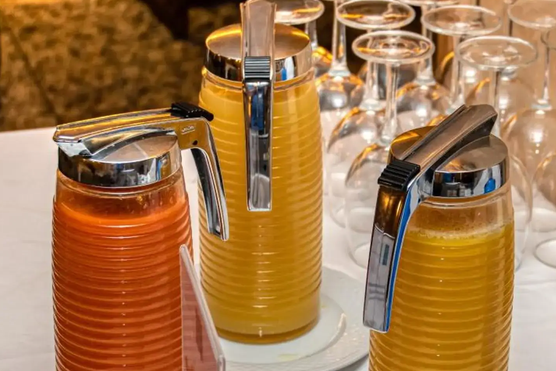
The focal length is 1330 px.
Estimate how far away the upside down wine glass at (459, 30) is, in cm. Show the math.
Endpoints: (457, 4), (457, 107)
Real span ≈ 9.9 cm
Span in the image = 107 - 4 = 103 px
Distance = focal length · real span / span in the image = 1330 · 9.9 / 103 = 127.8 cm
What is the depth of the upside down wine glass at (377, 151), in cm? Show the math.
Endpoints: (420, 34), (352, 258)
Real span ≈ 22.5 cm
Span in the image = √((420 - 352)² + (258 - 34)²) = 234 px
Distance = focal length · real span / span in the image = 1330 · 22.5 / 234 = 127.9 cm
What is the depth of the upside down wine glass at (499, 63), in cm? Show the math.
Endpoints: (459, 43), (519, 266)
Real span ≈ 21.0 cm
Span in the image = √((519 - 459)² + (266 - 43)²) = 231 px
Distance = focal length · real span / span in the image = 1330 · 21.0 / 231 = 120.9 cm
